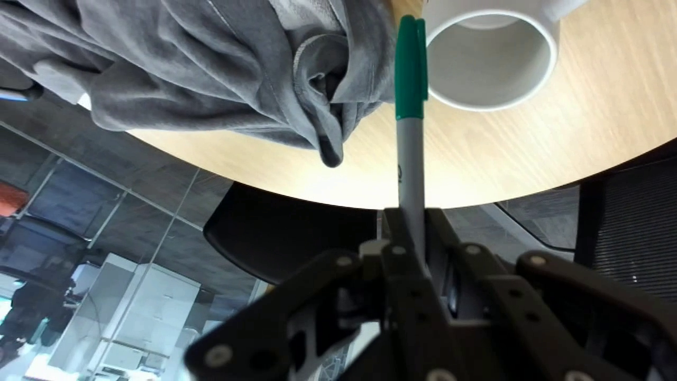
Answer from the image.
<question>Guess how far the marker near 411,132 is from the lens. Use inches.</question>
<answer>6.8</answer>
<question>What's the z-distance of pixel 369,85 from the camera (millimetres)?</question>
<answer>376</answer>
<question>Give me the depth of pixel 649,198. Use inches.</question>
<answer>30.7</answer>
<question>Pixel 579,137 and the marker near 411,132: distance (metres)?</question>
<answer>0.358</answer>
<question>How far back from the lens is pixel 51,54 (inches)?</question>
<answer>17.3</answer>
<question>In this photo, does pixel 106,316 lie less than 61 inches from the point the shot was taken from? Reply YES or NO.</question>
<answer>NO</answer>
